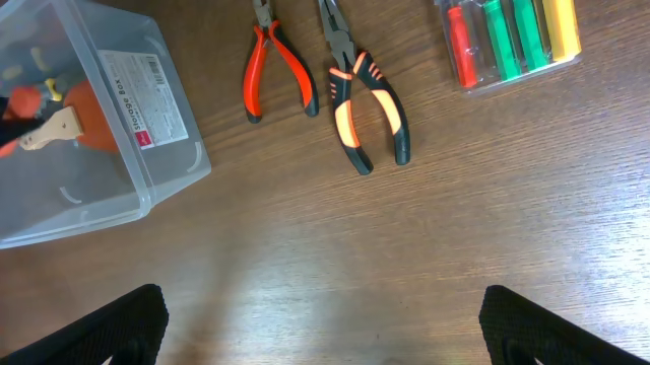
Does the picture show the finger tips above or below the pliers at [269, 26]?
below
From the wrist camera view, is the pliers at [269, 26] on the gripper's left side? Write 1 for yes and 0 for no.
1
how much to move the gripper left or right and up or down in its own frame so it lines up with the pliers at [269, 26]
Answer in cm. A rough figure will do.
left: 4, then up: 8
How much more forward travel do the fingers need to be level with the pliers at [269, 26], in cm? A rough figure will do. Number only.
23
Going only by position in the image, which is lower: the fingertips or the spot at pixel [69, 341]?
the spot at pixel [69, 341]
